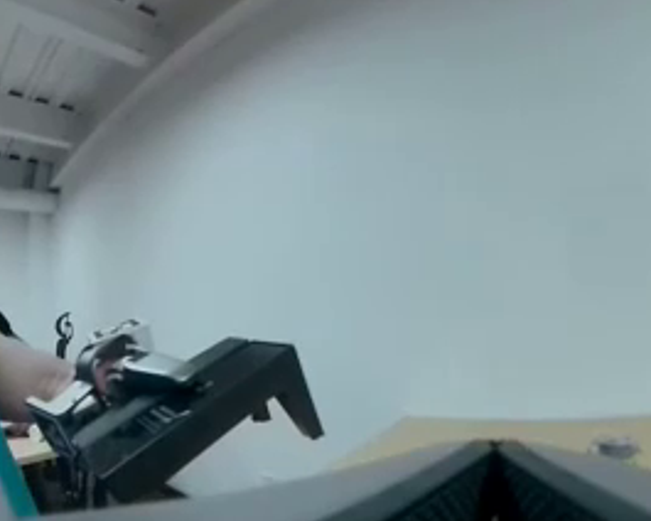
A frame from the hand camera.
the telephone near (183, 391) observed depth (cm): 38
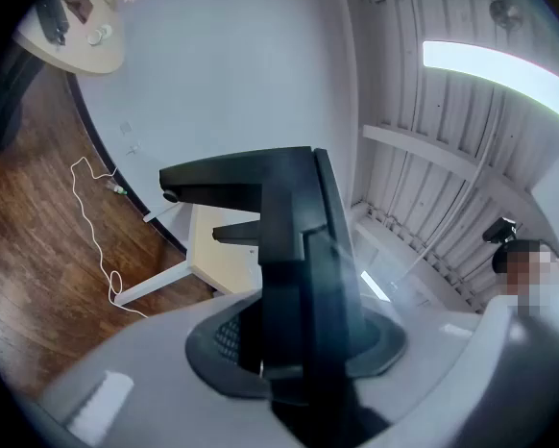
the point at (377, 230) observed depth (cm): 207
